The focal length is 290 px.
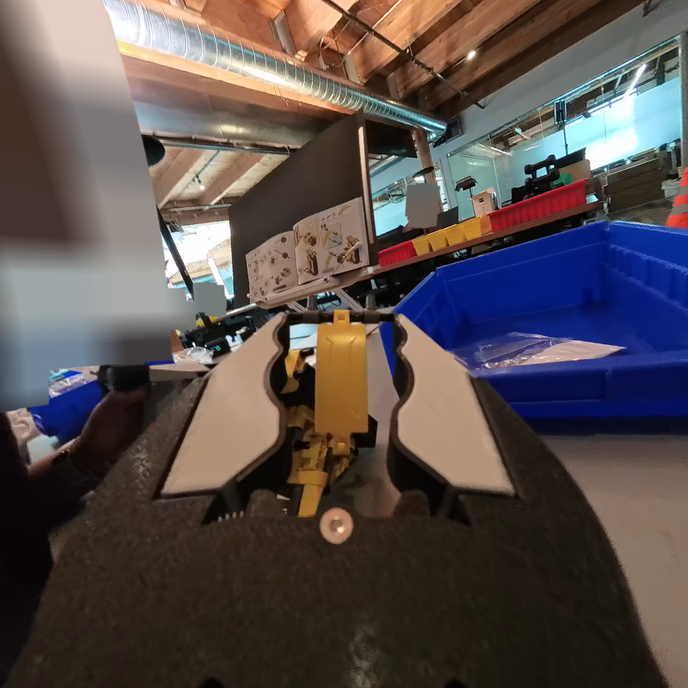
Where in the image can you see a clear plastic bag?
(533, 350)

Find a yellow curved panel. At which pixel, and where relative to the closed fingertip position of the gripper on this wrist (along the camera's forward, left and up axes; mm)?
(340,380), offset (-22, 2, -31)

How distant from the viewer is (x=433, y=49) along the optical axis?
4.227m

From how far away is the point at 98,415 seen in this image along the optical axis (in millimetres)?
303

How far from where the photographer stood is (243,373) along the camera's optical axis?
94 millimetres

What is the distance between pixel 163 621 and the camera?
4.1cm

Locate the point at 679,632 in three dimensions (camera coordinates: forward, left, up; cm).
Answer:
(10.4, -12.1, -10.4)

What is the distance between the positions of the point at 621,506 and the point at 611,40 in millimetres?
7904

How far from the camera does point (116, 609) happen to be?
0.043 metres

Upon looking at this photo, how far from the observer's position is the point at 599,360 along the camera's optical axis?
183 millimetres

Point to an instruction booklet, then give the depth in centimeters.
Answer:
(309, 256), 58.3 centimeters

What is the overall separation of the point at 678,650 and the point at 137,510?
18.0 cm

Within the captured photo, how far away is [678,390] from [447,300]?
32.1 centimetres

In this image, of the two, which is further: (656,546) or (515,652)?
(656,546)

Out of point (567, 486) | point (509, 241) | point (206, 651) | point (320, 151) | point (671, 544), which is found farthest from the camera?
point (509, 241)

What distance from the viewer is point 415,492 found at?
0.061 m

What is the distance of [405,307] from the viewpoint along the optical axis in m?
0.305

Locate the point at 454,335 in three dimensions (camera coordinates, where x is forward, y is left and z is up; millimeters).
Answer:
(436, -167, 13)

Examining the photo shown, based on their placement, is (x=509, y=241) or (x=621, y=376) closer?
(x=621, y=376)

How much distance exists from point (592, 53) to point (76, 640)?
7.990m
